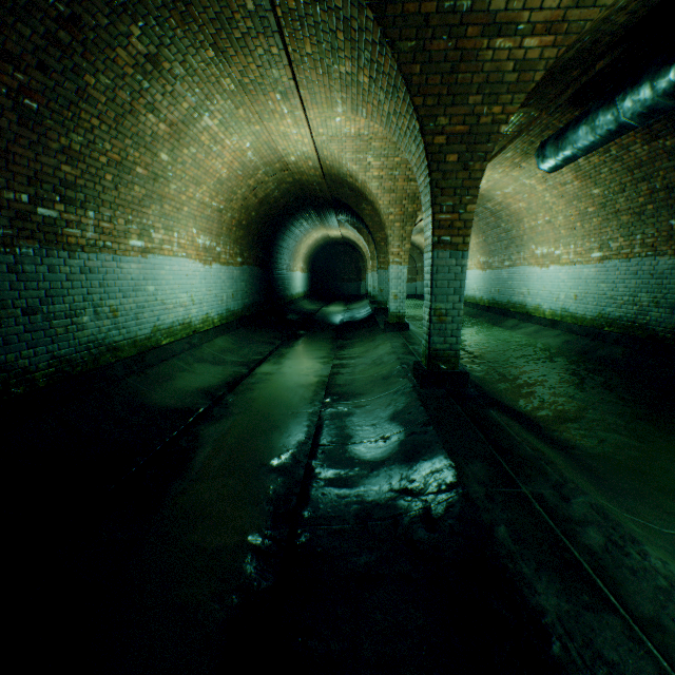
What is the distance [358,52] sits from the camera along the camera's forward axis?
3828mm

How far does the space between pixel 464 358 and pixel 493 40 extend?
5734 mm

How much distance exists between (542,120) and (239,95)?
17.4 feet

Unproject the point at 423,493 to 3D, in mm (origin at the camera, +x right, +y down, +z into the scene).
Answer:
(657, 1189, 2580)

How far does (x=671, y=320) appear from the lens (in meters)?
6.40

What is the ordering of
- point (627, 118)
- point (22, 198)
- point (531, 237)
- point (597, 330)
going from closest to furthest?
point (22, 198) → point (627, 118) → point (597, 330) → point (531, 237)

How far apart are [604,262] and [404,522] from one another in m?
8.78

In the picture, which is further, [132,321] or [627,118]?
[132,321]

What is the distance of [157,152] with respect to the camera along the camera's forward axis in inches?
212

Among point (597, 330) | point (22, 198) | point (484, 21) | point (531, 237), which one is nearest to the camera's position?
point (484, 21)

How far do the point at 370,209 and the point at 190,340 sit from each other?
28.3 ft

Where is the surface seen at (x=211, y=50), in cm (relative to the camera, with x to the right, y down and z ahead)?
(-161, -368, 432)

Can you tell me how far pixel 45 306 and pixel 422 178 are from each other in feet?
15.8

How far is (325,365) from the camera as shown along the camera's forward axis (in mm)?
7648

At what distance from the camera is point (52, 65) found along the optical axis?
133 inches

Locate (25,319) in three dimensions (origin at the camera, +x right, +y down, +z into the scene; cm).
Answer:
(-341, -20, 369)

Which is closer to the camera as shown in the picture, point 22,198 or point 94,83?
point 22,198

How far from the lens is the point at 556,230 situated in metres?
9.80

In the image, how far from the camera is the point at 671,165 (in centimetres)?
596

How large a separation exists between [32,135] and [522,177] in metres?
10.4

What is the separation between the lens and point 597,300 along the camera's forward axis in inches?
328

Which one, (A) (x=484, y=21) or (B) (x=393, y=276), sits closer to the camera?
(A) (x=484, y=21)

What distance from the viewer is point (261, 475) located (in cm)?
339
